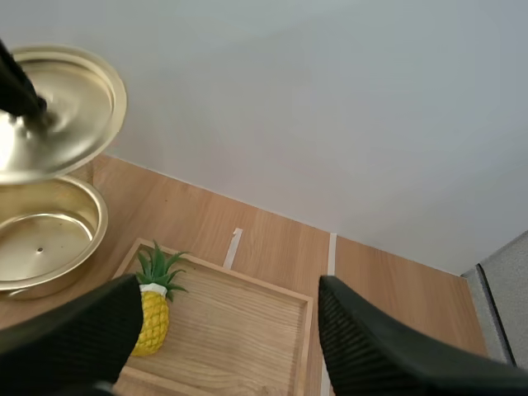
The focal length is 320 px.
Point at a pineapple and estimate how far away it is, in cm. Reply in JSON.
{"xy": [154, 278], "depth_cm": 37.7}
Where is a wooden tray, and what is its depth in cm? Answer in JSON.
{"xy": [237, 340], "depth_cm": 40.1}
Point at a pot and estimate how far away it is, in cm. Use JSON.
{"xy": [54, 220], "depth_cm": 43.2}
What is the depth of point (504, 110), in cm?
36.6
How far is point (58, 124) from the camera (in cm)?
31.2
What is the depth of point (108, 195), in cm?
49.7
